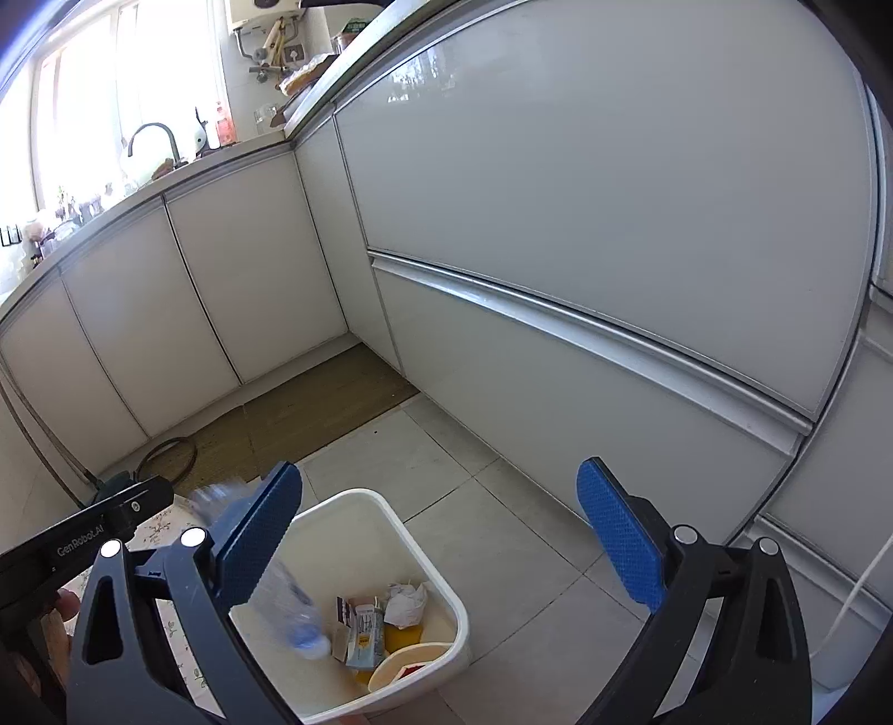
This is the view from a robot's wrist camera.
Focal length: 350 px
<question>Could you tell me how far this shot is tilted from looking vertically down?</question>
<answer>Around 56 deg.</answer>
